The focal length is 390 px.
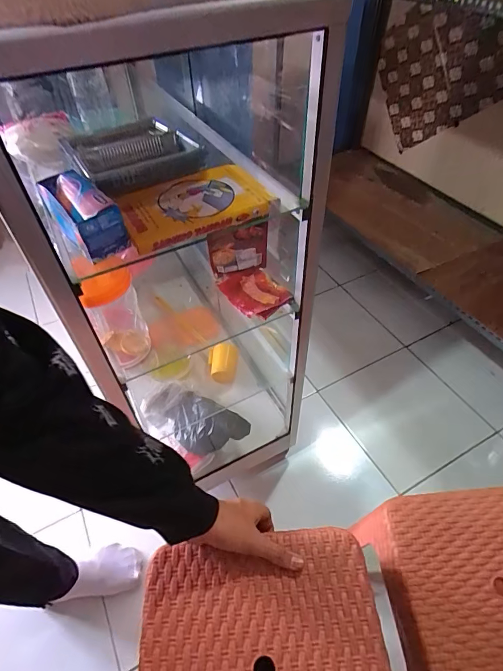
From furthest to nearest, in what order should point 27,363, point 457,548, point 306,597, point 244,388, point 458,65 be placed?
1. point 458,65
2. point 244,388
3. point 457,548
4. point 306,597
5. point 27,363

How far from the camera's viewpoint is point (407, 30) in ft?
5.53

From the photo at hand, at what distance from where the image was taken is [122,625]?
905 millimetres

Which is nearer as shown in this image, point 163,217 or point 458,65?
point 163,217

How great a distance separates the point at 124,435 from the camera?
407mm

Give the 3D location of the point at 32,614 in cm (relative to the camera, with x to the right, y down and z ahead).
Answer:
(-51.9, 66.1, 92.0)

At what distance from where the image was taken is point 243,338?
1.18 meters

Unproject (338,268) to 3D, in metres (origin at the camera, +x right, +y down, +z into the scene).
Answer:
(0.390, -0.300, 1.741)

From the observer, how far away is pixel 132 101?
1.26 meters

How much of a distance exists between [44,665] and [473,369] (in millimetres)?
1502

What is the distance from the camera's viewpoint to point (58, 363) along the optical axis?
0.36 m

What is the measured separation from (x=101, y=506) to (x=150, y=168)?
0.45 meters

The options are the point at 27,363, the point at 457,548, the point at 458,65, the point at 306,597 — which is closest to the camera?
the point at 27,363

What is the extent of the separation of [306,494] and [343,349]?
618 mm

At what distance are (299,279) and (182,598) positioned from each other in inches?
19.62

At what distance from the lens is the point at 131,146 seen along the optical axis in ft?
2.16

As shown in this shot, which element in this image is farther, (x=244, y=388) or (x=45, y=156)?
(x=244, y=388)

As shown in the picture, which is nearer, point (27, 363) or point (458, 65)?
point (27, 363)

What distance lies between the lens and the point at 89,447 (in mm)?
379

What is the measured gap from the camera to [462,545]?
59.7 cm

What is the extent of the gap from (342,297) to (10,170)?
148.9 cm

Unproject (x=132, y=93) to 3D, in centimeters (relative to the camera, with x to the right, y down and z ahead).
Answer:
(-37.2, -75.7, 121.5)

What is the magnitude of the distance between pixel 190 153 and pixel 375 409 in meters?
1.03
